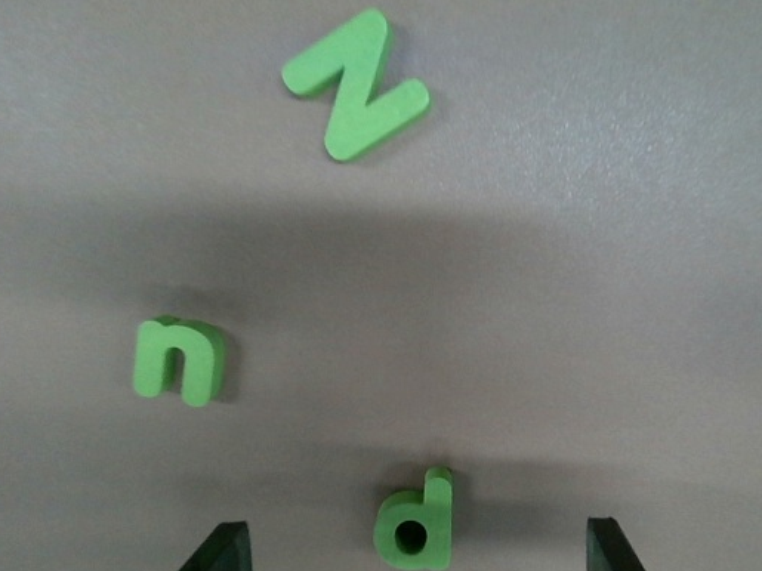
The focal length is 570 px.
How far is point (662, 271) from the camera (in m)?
0.166
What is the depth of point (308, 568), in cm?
18.7
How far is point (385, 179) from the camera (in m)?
0.162
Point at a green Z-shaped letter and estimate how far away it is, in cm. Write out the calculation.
Location: (351, 56)
Edge pixels: (326, 36), (389, 136)
Span in the image = √((389 - 326)² + (136 - 36)²) = 118 px
True span ≈ 3.0 cm
Depth = focal length × true span / span in the image = 570 × 3.0 / 118 = 14.5 cm
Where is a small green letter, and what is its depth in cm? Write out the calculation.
Location: (166, 335)
Edge pixels: (137, 353), (223, 368)
Span in the image = √((223 - 137)² + (368 - 353)²) = 87 px
True span ≈ 2.4 cm
Depth = focal length × true span / span in the image = 570 × 2.4 / 87 = 15.7 cm
